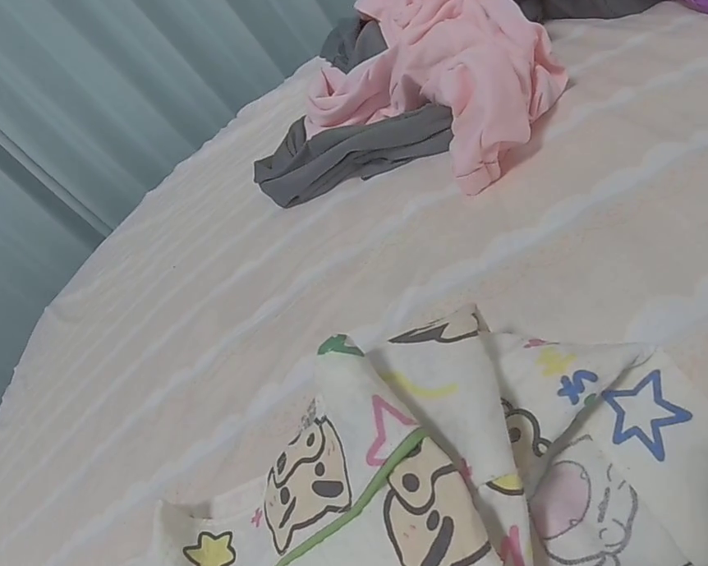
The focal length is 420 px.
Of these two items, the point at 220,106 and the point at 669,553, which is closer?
the point at 669,553

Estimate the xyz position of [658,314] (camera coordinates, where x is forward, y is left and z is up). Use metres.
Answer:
(0.121, -0.100, -0.005)

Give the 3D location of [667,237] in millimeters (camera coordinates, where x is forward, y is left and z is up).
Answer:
(140, -117, 25)

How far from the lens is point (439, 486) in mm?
94

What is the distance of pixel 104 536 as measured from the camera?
22.5cm

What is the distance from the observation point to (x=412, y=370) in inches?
4.94

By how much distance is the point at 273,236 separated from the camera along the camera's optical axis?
35.6cm

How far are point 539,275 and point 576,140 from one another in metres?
0.107

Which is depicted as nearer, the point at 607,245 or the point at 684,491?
the point at 684,491

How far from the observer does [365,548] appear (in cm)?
9.9

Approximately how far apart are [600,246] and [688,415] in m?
0.087

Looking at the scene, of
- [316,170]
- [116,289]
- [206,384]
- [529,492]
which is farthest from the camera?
[116,289]

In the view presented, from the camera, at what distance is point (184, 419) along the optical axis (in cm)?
25.0

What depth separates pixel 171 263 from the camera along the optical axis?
0.513m

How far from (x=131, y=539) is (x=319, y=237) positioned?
0.727ft

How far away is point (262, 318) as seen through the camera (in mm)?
271

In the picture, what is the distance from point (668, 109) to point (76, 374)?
25.58 inches

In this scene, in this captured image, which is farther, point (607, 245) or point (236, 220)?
point (236, 220)

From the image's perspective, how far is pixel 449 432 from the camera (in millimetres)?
110

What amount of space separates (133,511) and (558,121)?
0.344 metres

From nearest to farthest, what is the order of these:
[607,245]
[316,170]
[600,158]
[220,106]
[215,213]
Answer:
[607,245] → [600,158] → [316,170] → [215,213] → [220,106]

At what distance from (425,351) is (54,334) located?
993 millimetres

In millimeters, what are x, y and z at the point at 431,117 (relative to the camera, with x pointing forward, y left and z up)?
(286, -48, 112)
